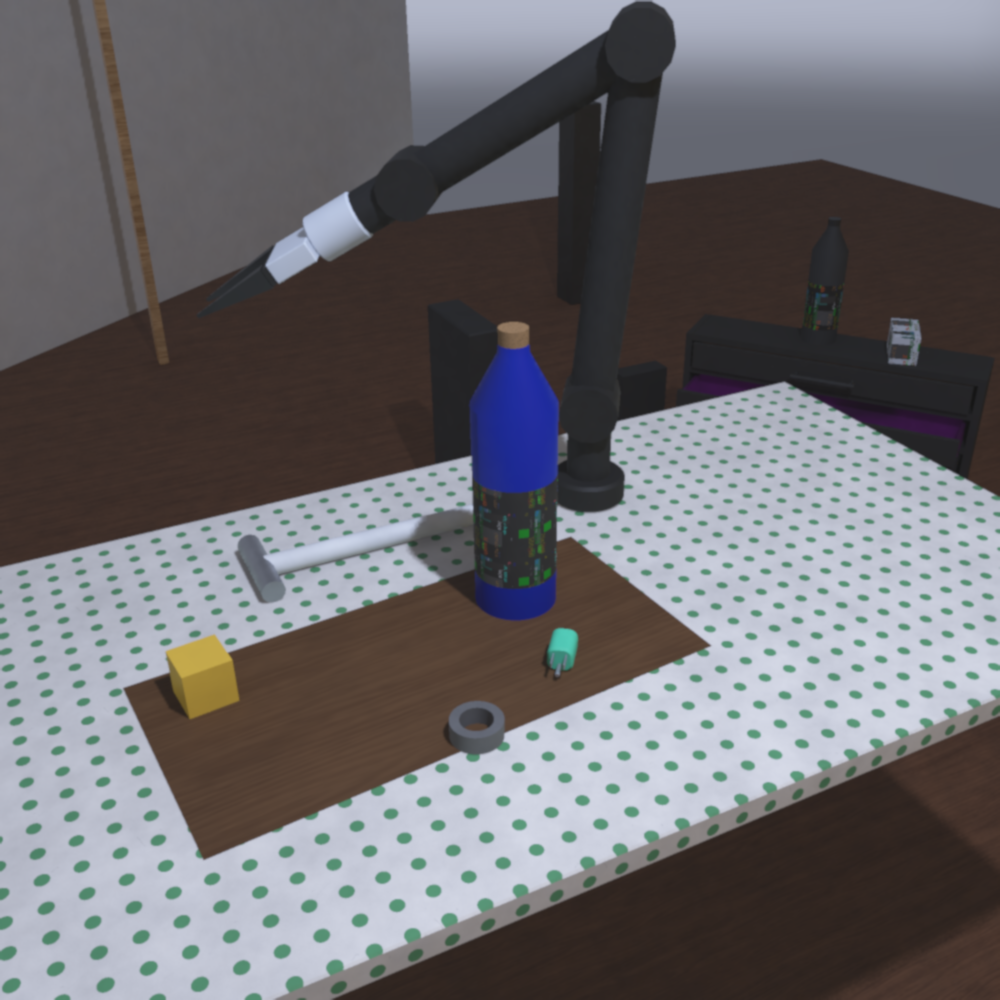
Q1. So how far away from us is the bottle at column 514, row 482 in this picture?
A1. 106.5 centimeters

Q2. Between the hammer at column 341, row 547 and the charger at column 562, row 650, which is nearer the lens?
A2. The charger

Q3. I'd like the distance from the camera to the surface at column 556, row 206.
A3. 582.8 centimeters

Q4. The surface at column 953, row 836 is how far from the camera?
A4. 193.6 centimeters

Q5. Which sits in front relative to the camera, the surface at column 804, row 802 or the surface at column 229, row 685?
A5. The surface at column 229, row 685

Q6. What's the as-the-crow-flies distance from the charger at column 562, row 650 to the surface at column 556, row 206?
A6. 508.0 centimeters

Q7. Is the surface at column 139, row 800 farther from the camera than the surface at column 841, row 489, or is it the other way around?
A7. The surface at column 841, row 489

